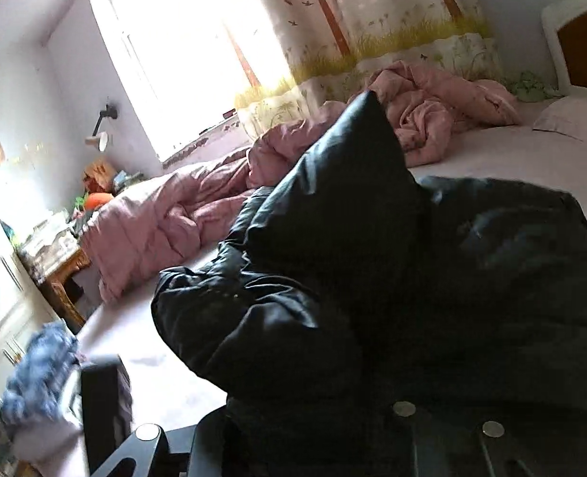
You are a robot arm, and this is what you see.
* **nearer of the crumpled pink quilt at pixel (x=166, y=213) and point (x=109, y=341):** point (x=109, y=341)
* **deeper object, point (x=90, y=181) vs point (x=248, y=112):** point (x=90, y=181)
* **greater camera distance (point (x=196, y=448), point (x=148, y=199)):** point (x=148, y=199)
